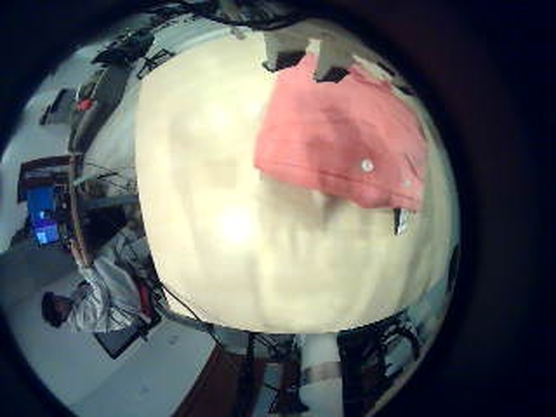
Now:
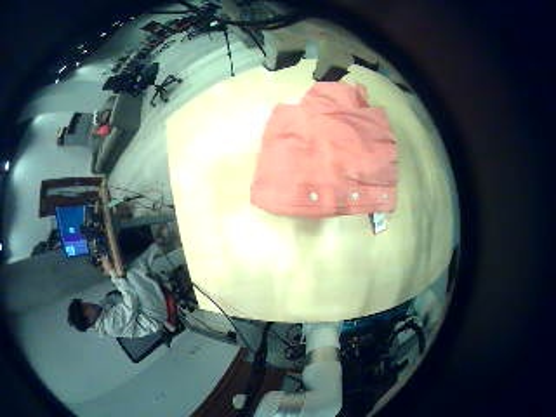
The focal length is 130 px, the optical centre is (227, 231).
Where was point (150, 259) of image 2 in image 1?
[119, 245]
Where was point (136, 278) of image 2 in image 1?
[104, 268]
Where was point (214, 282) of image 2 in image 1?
[187, 282]
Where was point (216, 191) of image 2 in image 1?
[193, 153]
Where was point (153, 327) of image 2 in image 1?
[127, 320]
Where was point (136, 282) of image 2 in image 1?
[104, 272]
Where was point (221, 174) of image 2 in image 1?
[203, 128]
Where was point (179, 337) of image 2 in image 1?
[157, 329]
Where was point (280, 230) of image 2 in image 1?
[288, 216]
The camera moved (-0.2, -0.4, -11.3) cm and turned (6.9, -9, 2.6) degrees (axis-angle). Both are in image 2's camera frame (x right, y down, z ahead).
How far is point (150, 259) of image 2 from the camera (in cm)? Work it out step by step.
In image 1: (119, 245)
Lens distortion: too large to triangulate
Depth ~ 95.9 cm
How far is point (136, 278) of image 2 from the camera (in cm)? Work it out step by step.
In image 1: (104, 268)
Lens distortion: too large to triangulate
Depth ~ 82.7 cm
